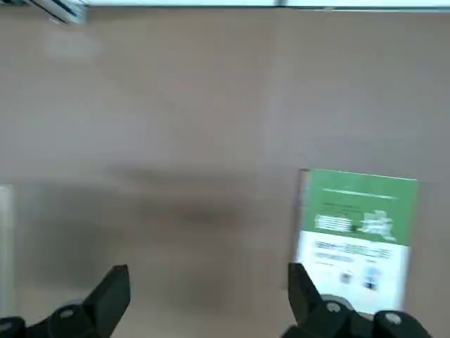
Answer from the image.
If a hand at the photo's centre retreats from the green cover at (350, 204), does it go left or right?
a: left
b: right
a
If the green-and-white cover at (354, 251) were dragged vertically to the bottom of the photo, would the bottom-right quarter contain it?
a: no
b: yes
b
